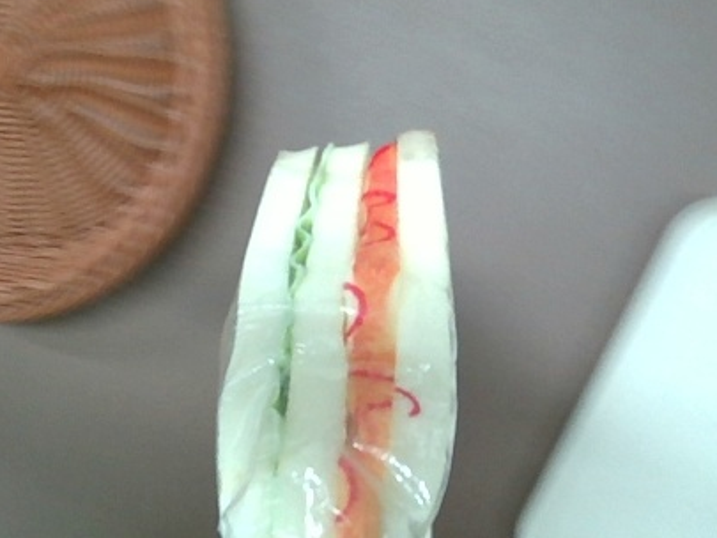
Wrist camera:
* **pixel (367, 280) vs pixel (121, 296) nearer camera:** Pixel (367, 280).
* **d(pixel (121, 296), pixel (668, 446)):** 14.3 in.
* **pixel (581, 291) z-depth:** 16.4 in.
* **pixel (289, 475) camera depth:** 5.1 in.
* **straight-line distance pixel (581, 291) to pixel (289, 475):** 12.8 in.
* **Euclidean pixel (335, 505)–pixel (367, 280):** 2.2 in.
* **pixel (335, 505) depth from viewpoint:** 4.9 in.
